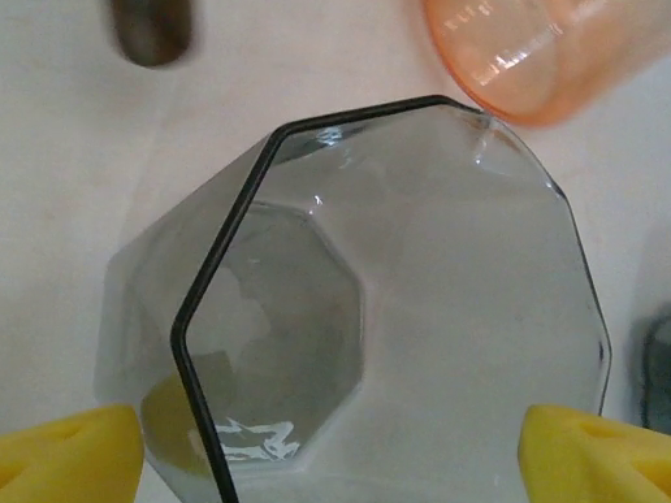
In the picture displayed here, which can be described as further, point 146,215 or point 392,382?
point 392,382

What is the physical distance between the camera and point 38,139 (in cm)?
14.0

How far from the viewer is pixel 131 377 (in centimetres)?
14.1

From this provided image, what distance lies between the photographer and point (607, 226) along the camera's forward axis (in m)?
0.261

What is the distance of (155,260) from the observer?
5.85 inches

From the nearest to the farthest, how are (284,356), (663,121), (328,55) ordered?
(284,356) < (328,55) < (663,121)

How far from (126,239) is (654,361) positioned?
0.245m

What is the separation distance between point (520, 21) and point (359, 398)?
0.195m

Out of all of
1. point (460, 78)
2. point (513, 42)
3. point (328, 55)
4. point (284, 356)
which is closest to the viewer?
point (284, 356)

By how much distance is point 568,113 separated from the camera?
0.835ft

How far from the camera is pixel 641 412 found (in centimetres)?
24.9

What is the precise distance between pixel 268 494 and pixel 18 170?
12.0 cm

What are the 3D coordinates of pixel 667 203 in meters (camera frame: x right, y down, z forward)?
(0.188, -0.027, 0.290)

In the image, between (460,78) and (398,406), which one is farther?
(460,78)

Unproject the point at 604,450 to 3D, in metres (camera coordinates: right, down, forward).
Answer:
(0.038, 0.028, 0.073)

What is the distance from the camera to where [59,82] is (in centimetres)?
14.4

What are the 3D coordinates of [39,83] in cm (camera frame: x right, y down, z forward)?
(-8.5, -4.8, 14.2)

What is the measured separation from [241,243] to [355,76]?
8.2 centimetres

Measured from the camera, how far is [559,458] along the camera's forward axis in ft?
0.266

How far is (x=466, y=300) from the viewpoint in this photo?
0.667 feet

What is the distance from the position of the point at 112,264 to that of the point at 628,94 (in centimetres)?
28.3

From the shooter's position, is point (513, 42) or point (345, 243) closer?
point (345, 243)
